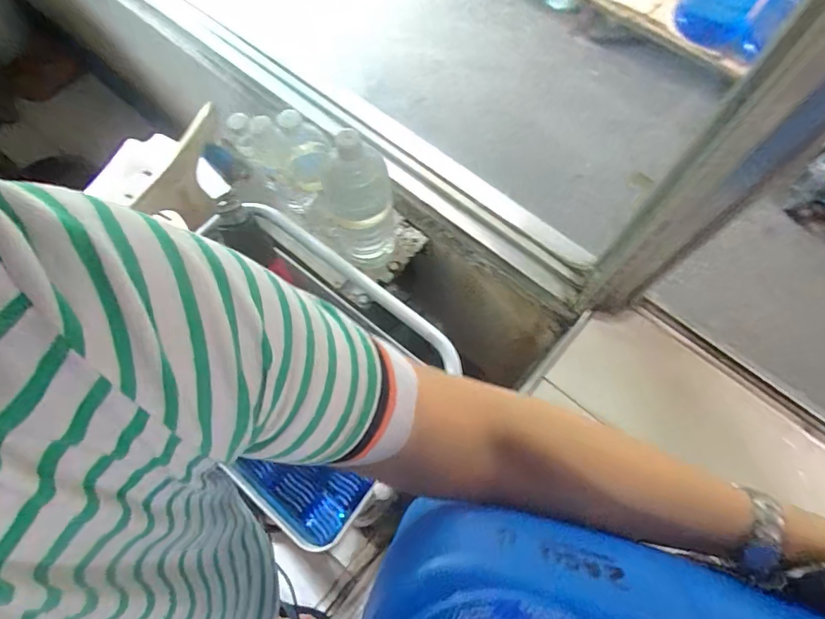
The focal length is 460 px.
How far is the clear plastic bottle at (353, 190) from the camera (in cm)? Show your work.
Endpoints: (344, 129), (372, 270)
Actual size: about 20.3 cm
Size in pixels = sqrt((372 - 344)^2 + (270 - 129)^2) = 144 px
Distance = focal length * actual size / size in pixels = 460 * 20.3 / 144 = 64.8 cm
